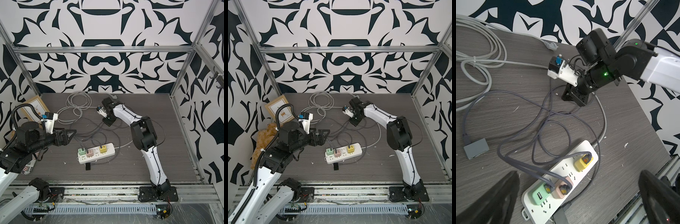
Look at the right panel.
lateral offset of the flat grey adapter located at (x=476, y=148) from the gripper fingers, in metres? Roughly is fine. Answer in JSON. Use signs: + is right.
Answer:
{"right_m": -0.22}
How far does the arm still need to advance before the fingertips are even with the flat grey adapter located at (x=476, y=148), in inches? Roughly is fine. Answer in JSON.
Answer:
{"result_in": 6}
